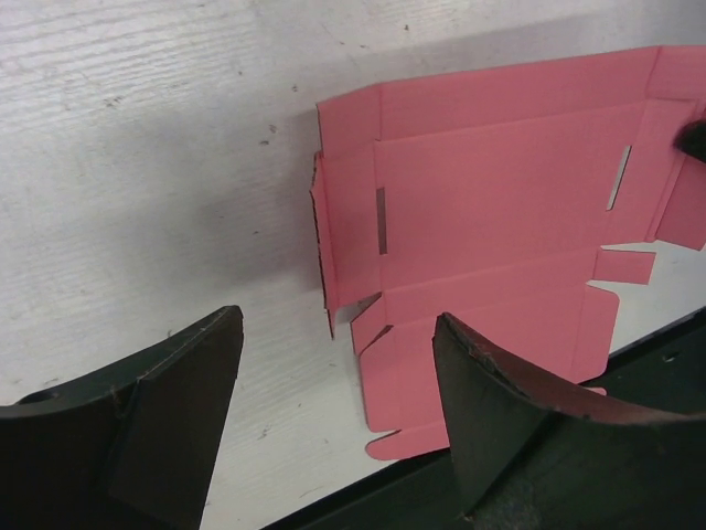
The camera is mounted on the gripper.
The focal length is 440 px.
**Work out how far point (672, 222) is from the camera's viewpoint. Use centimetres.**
22.2

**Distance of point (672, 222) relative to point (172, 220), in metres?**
0.246

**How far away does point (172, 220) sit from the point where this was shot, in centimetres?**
18.4

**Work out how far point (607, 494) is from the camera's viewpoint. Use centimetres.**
5.2

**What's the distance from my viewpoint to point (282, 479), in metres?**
0.251

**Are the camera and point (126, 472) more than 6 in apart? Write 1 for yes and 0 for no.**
0

